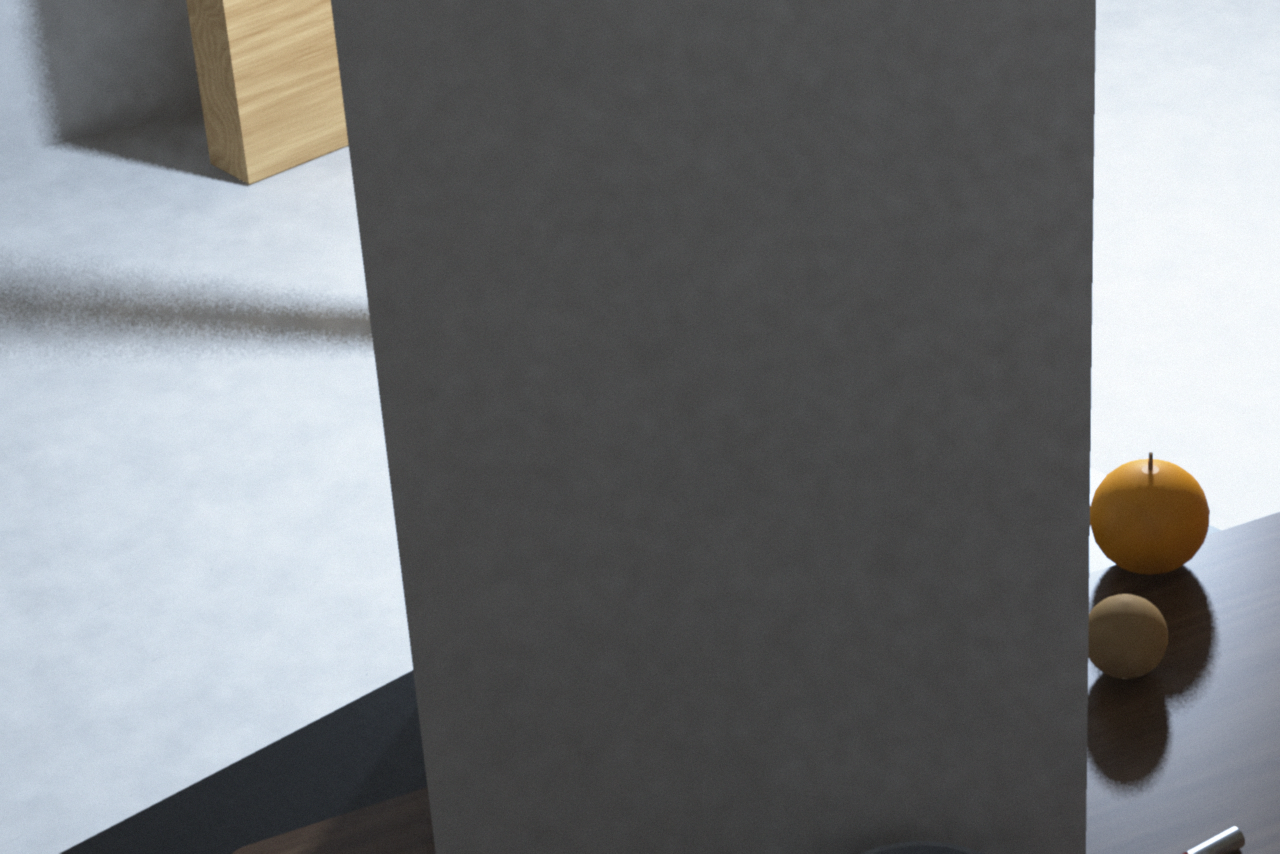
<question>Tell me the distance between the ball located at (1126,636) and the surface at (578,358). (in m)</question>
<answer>Estimated: 0.46 metres.</answer>
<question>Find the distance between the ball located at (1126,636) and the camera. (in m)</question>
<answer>Depth: 1.53 metres.</answer>
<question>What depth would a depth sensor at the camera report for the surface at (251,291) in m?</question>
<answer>Its depth is about 3.40 metres.</answer>
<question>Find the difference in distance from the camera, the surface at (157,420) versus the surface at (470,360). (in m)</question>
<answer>Around 1.99 metres, I think.</answer>
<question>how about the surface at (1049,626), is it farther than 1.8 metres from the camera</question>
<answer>Nope</answer>
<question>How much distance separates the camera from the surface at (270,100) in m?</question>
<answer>Roughly 3.60 metres.</answer>
